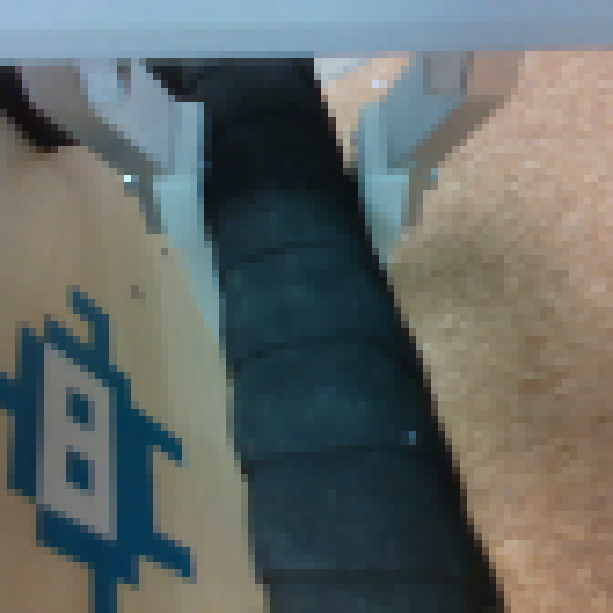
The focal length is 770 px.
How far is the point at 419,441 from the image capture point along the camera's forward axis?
0.10 metres

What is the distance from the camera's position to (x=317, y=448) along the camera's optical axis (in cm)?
9.7

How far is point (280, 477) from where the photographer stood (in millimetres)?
97

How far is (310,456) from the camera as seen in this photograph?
9.6 cm

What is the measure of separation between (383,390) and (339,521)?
0.74 inches

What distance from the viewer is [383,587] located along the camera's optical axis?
3.38 inches

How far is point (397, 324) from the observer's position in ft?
0.37

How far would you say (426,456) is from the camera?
0.10 m

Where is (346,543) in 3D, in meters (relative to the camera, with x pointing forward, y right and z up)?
(0.089, 0.004, -0.027)

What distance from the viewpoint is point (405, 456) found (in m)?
0.10

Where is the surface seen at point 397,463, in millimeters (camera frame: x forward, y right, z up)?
(94, 10, -19)

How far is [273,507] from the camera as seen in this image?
0.10 metres

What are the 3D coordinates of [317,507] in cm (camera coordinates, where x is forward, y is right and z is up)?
(9.2, 0.0, -2.4)
